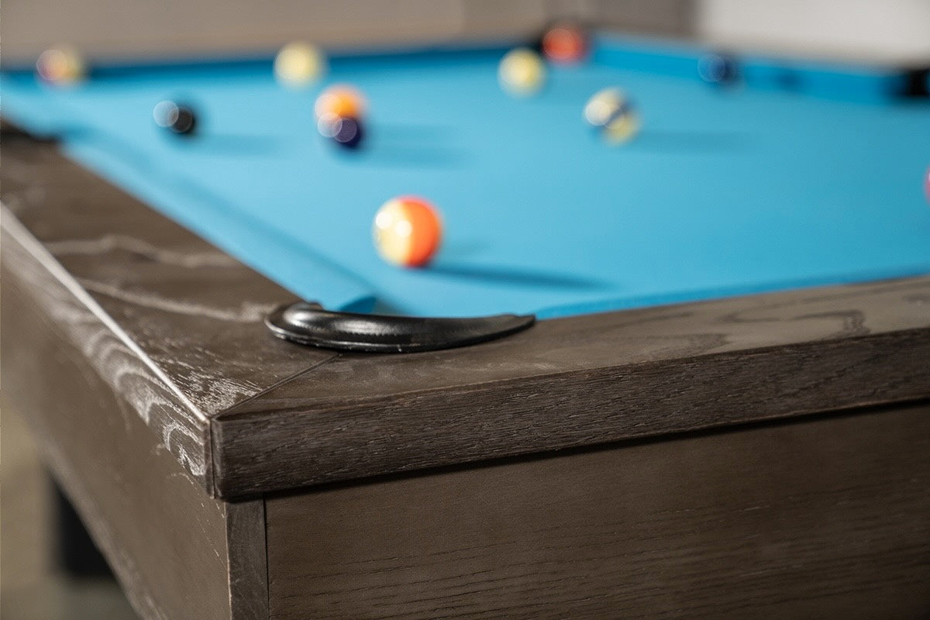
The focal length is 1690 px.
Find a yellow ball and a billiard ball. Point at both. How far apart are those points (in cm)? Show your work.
Yellow ball: at (613, 115), depth ~ 181.1 cm
Billiard ball: at (408, 232), depth ~ 125.3 cm
Offset in the image plane ~ 25.1 cm
Depth offset = 181.1 - 125.3 = 55.8 cm
Straight-line distance = sqrt(offset in the image plane**2 + depth offset**2) = sqrt(25.1**2 + 55.8**2) = 61.2 cm
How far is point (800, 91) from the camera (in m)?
2.155
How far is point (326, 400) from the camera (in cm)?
99.2
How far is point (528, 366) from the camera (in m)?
1.030
